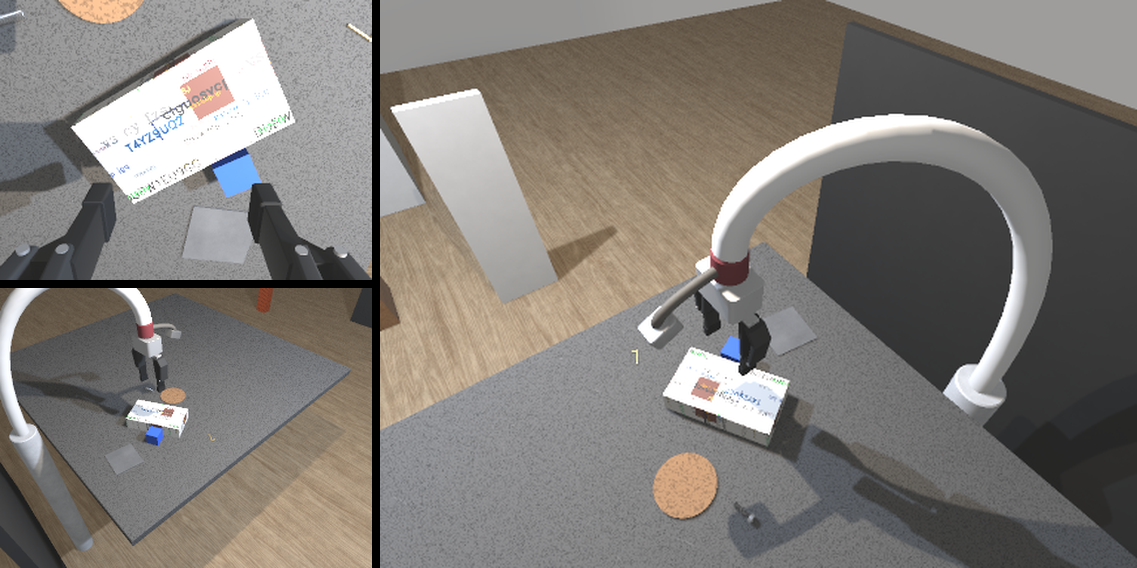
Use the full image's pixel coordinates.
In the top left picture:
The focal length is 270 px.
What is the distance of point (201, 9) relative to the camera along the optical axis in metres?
0.262

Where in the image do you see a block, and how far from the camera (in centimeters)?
(235, 173), 29.2 centimeters

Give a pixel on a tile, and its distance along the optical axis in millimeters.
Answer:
[217, 235], 379 millimeters

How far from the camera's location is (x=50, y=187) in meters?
0.335

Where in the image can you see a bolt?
(4, 19)

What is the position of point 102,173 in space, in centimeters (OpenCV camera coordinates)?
(-10.3, 4.1, 33.0)

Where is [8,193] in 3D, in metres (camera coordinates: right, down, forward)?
(-0.222, 0.066, 0.335)

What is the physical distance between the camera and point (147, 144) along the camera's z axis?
0.884 feet

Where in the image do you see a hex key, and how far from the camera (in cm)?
(363, 33), 27.7 cm

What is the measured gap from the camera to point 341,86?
0.991 feet

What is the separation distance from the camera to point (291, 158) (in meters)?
0.337

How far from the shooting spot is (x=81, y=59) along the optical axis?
0.275 metres

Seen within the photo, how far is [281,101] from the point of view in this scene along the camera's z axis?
0.258 m

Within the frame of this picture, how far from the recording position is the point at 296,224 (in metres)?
0.382

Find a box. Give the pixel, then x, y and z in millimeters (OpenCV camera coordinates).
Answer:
[187, 113], at (1, -25, 258)
